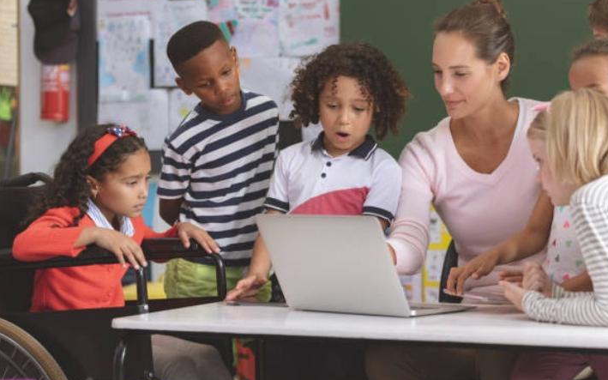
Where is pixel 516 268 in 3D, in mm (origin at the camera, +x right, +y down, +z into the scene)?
(466, 173, 2203)

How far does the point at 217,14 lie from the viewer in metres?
3.93

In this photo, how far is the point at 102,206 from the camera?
2.46m

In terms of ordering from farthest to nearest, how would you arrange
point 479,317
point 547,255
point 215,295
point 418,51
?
point 418,51 → point 215,295 → point 547,255 → point 479,317

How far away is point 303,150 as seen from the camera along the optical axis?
244cm

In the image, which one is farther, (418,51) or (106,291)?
(418,51)

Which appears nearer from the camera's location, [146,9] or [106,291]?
[106,291]

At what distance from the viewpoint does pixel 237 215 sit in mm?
2600

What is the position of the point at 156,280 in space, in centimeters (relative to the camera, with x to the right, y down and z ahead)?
(-61, 37, 416)

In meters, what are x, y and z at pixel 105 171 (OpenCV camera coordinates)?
(-0.48, -0.04, 2.44)

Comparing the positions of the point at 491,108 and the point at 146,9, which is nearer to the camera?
the point at 491,108

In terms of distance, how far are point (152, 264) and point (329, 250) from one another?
2.45m

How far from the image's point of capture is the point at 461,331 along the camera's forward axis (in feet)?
5.08

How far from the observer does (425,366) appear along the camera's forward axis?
2.00 m

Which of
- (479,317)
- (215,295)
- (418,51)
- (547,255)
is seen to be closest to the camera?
(479,317)

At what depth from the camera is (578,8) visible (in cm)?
337

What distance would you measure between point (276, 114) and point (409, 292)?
1.18 metres

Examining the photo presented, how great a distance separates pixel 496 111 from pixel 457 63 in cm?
17

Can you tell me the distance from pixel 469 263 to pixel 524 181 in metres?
0.32

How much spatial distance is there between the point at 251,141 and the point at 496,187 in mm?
666

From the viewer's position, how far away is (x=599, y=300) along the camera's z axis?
1.61m

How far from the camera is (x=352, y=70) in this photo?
2387mm

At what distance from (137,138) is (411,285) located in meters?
1.45
